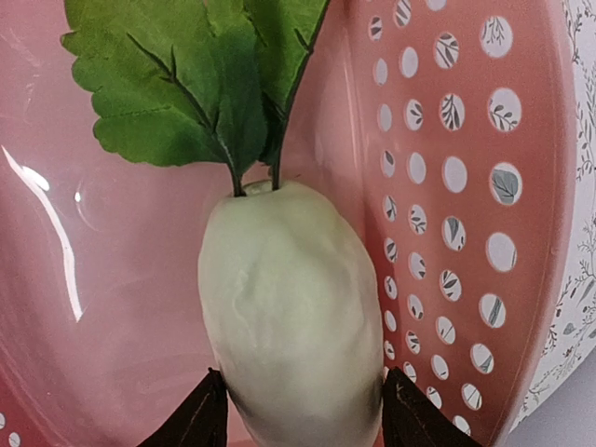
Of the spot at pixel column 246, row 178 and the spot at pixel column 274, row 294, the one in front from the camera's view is the spot at pixel column 274, row 294.
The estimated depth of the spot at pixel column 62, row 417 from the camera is 11.2 centimetres.
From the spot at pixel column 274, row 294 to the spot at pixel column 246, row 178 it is 3.9 centimetres.
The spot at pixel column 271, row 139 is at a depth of 8.8 centimetres.
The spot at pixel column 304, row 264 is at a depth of 7.2 centimetres.
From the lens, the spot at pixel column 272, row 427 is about 7.4 centimetres away.
